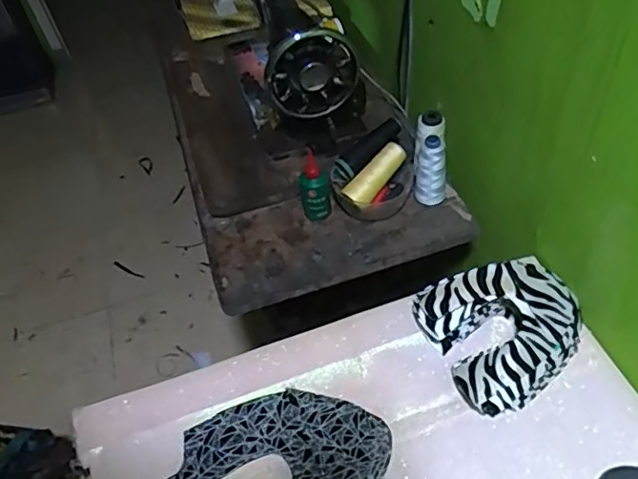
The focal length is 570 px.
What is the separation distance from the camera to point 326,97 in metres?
0.88

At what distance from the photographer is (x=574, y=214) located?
68.1cm

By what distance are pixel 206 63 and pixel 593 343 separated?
35.64 inches

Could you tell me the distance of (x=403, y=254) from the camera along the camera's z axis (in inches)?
32.61

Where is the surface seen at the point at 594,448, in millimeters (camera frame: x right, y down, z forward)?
(296, 225, 590)

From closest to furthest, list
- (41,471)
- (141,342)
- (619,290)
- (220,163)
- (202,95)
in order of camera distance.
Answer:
(619,290) → (220,163) → (202,95) → (41,471) → (141,342)

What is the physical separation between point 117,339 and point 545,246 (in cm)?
134.1

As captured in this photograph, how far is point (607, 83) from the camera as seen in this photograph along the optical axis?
550 millimetres

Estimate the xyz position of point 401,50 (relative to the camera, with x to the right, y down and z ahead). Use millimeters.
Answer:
(148, -337, 1004)

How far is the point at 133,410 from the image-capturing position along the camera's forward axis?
0.68 meters

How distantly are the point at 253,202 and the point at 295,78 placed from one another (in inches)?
8.02

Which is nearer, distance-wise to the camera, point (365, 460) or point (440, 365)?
point (365, 460)

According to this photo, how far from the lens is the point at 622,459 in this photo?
1.893 ft

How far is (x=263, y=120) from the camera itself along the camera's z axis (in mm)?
1028

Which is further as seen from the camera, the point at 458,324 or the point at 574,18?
the point at 458,324

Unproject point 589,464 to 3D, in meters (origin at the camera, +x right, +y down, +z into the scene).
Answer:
(0.286, 0.238, 0.582)

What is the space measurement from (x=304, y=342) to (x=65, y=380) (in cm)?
126.7

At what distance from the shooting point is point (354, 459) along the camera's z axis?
59.1 centimetres

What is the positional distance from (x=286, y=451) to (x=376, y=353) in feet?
0.53

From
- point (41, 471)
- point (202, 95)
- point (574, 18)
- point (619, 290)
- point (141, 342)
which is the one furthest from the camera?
point (141, 342)

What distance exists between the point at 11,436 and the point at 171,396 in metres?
0.67

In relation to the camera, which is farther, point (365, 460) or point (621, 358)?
point (621, 358)

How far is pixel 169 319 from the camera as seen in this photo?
1745 mm
